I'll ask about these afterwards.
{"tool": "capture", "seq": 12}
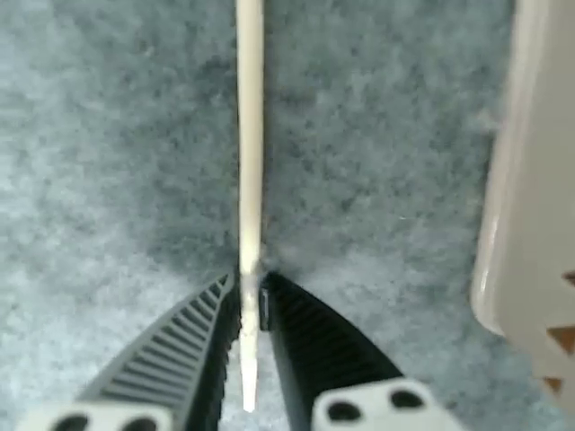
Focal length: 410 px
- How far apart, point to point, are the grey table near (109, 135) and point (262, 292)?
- ~0.057 m
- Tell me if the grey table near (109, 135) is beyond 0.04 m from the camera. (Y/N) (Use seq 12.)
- Y
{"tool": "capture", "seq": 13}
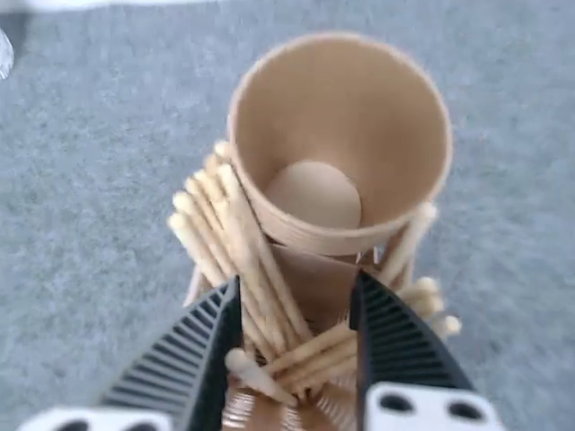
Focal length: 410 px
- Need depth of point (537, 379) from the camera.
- ~0.235 m
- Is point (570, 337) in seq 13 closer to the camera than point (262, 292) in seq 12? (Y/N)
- N
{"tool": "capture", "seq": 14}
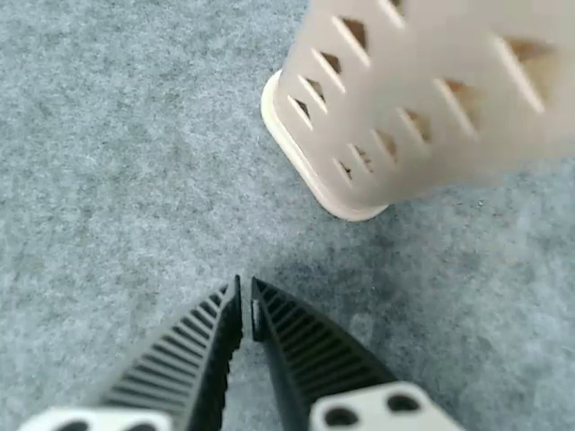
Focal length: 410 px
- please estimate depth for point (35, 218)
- ~0.178 m
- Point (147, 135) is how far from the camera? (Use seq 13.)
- ~0.297 m
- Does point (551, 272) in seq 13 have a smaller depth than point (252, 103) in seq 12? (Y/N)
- N
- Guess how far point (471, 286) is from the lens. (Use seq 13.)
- ~0.254 m
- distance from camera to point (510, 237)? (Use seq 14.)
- ~0.168 m
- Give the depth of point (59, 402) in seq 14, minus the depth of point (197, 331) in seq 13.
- 0.060 m
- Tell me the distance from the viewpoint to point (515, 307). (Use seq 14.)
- ~0.162 m
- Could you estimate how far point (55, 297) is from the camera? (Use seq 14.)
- ~0.169 m
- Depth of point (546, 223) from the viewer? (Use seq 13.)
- ~0.256 m
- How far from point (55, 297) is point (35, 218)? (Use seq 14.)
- ~0.036 m
